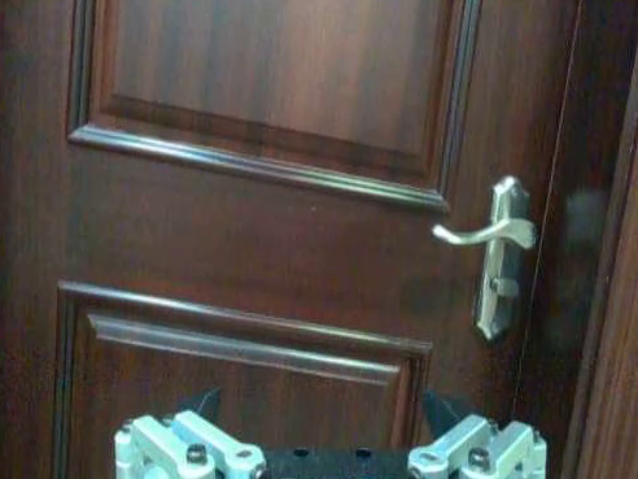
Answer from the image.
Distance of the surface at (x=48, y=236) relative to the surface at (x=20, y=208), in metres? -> A straight line from the surface at (x=20, y=208) to the surface at (x=48, y=236) would be 0.038 m long.
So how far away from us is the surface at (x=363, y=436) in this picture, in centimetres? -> Along the camera's viewing axis, the surface at (x=363, y=436) is 50.4 cm out.
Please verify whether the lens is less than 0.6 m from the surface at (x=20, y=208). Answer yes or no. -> yes
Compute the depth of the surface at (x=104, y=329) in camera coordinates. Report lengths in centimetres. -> Looking through the camera, the surface at (x=104, y=329) is about 47.1 cm away.
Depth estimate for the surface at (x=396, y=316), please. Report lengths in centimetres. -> In this image, the depth of the surface at (x=396, y=316) is roughly 49.5 cm.
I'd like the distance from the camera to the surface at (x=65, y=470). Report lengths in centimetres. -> The z-distance from the camera to the surface at (x=65, y=470) is 48.2 cm.
